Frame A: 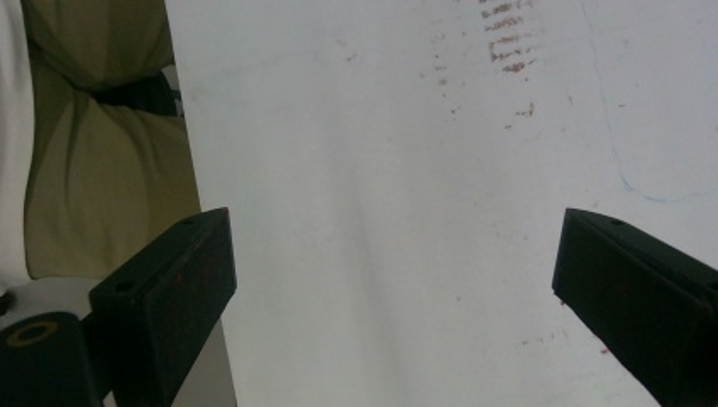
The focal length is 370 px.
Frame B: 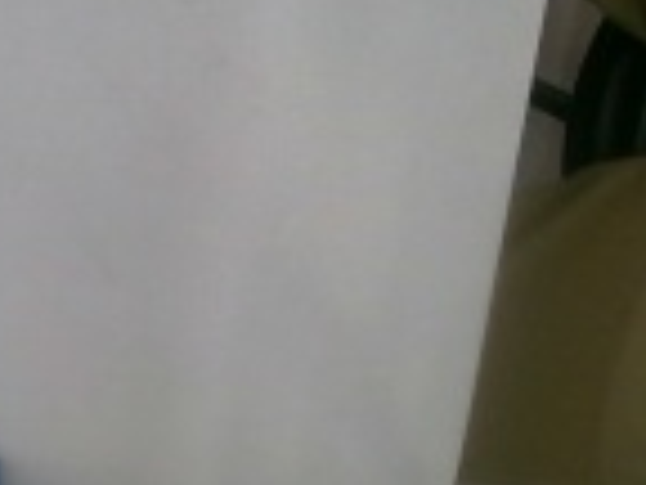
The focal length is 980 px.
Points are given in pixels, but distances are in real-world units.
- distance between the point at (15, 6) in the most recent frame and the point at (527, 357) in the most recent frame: 26.8 centimeters
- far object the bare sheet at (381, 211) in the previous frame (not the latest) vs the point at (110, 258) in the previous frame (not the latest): the point at (110, 258) in the previous frame (not the latest)
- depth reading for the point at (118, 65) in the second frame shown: 27.6 centimeters
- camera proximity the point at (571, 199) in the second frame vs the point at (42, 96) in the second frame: the point at (42, 96) in the second frame
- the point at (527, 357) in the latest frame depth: 43.8 centimeters
